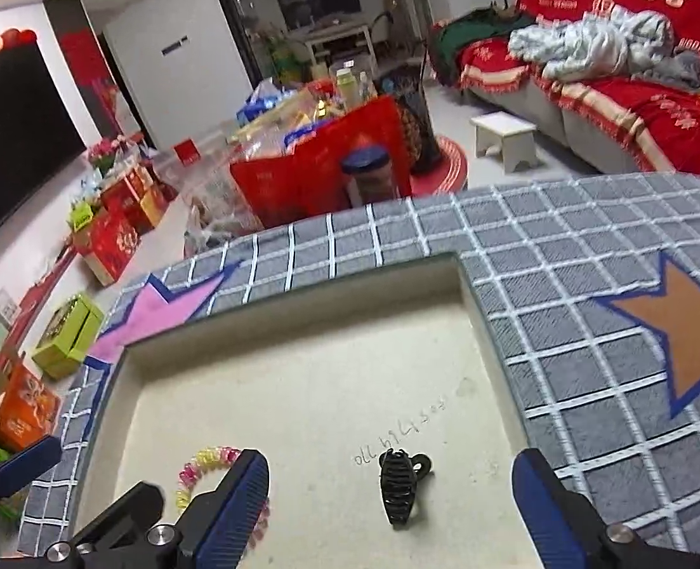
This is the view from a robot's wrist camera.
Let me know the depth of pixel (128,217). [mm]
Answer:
2252 millimetres
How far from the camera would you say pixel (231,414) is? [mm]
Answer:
252 millimetres
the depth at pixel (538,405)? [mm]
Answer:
193 millimetres
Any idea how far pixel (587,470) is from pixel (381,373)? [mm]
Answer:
137 millimetres
